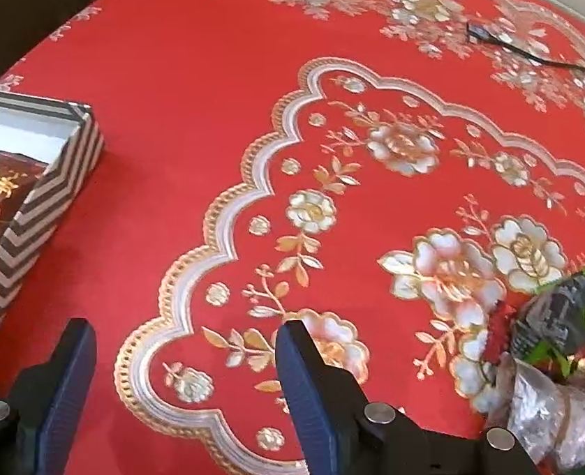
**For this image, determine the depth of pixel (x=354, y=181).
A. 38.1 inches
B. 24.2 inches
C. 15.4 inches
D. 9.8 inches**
D

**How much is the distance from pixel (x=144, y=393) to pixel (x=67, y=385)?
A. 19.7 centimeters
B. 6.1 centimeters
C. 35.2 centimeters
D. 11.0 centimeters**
D

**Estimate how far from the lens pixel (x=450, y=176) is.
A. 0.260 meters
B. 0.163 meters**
A

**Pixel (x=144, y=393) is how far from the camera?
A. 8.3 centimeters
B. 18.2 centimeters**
B

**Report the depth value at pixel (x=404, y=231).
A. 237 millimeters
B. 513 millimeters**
A

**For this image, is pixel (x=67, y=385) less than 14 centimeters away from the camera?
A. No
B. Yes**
B

